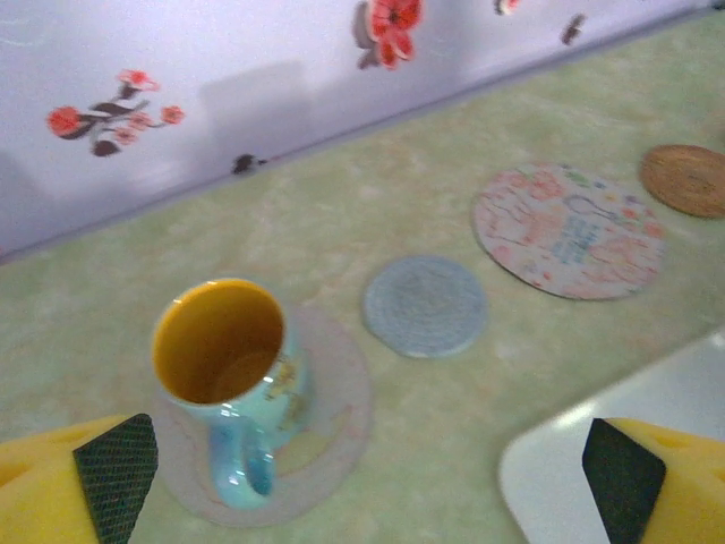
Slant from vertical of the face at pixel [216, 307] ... 4°
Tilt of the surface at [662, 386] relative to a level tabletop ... 1°
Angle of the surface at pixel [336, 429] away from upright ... 89°
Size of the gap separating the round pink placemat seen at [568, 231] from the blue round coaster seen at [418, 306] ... 3 cm
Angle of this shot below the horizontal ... 56°
